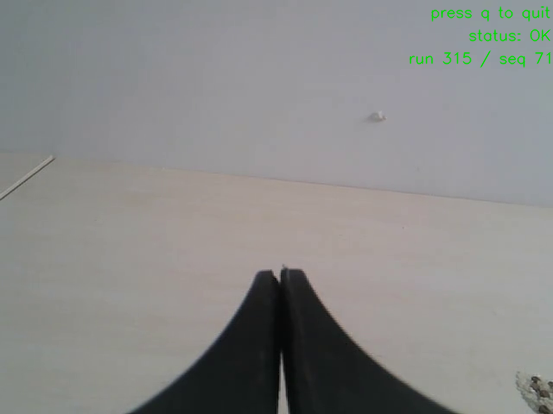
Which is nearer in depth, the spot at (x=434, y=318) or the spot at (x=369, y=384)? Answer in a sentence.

The nearer to the camera, of the spot at (x=434, y=318) and the spot at (x=369, y=384), is the spot at (x=369, y=384).

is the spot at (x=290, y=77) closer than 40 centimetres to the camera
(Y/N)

N

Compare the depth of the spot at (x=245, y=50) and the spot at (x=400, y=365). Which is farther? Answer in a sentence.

Of the spot at (x=245, y=50) and the spot at (x=400, y=365), the camera is farther from the spot at (x=245, y=50).

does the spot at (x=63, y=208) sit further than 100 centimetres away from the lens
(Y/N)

N

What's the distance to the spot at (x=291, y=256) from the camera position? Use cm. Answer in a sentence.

The spot at (x=291, y=256) lies at roughly 52.8 centimetres from the camera.

